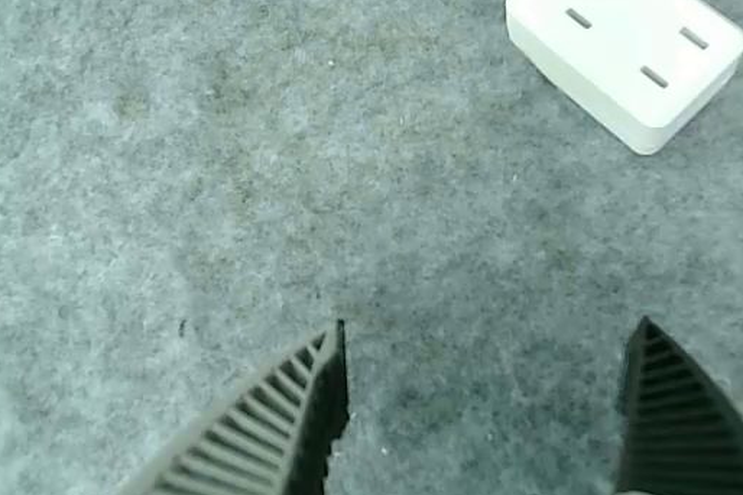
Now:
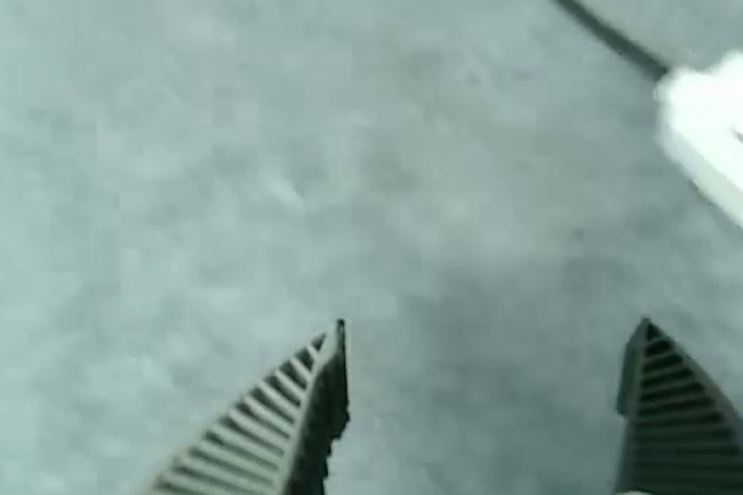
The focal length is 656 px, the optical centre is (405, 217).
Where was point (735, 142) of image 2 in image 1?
[574, 25]
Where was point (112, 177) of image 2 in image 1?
out of view
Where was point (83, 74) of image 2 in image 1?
out of view
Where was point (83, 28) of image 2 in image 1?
out of view
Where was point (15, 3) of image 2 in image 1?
out of view
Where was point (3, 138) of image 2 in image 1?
out of view
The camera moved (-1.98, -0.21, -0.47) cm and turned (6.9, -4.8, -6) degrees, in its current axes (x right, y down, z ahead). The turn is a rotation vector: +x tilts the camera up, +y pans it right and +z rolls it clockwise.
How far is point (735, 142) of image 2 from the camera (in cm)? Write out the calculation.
Same point in image 1: (574, 25)
Lens distortion: small
Without the rotation = (574, 25) rotated by (-6.9, 4.8, 6) degrees = (644, 126)
Shift in x = 644 - 735 = -91 px
Pixels from centre = 644 - 405 = 239 px
Depth = (focal length * move right - pixels from centre * move ahead) / shift = (656 * (-1.98) - 239 * (-0.47)) / (-91) = (-1298.88 - (-112.33)) / (-91) = -1186.55 / (-91) = 13.0 cm
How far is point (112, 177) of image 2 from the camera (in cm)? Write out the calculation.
Same point in image 1: out of view, so can't triangulate
Depth by eye ~ 17.7 cm
